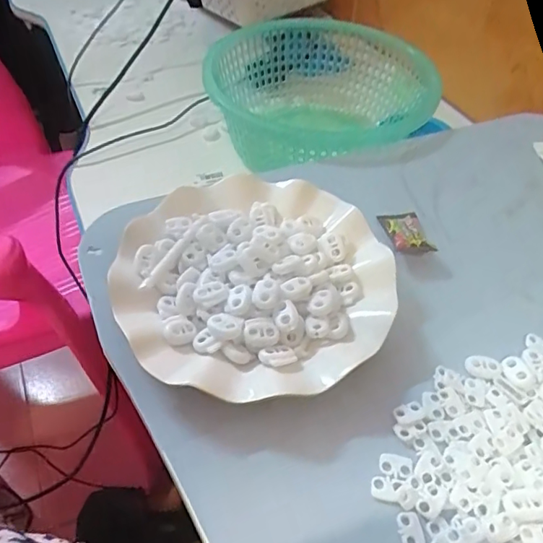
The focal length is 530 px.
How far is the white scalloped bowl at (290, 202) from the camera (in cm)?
35.9
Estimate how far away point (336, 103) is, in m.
0.508
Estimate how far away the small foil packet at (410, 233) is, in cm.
40.4
